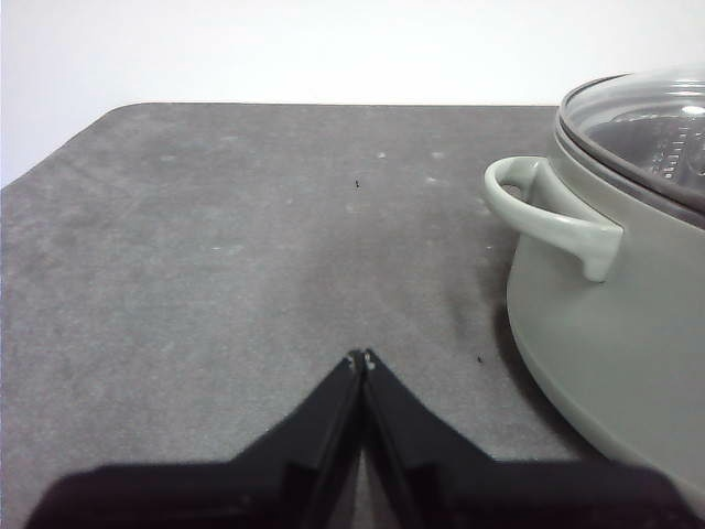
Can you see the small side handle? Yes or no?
Yes.

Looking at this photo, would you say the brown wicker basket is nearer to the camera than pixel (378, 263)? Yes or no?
Not visible.

